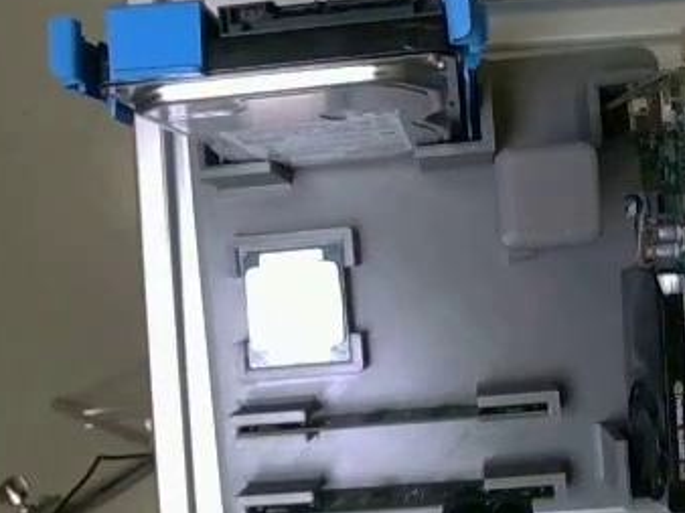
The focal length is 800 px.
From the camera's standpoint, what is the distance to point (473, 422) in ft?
1.144

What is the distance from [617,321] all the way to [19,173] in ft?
4.085

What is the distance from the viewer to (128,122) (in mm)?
259

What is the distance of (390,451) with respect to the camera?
14.06 inches

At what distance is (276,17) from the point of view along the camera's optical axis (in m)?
0.223

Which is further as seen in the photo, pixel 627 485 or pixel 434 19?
pixel 627 485

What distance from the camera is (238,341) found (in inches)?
14.50

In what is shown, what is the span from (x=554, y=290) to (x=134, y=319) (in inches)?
42.64

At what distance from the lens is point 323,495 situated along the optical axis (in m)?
0.356

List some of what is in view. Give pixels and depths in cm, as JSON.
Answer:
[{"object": "grey tray", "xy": [560, 327], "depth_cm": 34.6}, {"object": "square processor chip", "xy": [294, 311], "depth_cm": 35.5}, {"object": "upright expansion card", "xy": [673, 335], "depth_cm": 27.2}, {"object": "ram", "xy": [388, 499], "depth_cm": 35.0}]

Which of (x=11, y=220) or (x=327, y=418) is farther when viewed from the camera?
(x=11, y=220)

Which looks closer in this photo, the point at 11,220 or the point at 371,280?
the point at 371,280

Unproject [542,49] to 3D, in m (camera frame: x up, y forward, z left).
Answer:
(0.094, 0.362, -0.091)

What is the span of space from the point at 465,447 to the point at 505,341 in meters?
0.051

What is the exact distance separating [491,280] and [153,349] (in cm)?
16.3

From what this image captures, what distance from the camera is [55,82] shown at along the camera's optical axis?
138.7 centimetres

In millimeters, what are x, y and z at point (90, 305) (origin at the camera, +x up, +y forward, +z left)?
(-82, 1353, 410)

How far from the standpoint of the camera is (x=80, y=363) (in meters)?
1.350
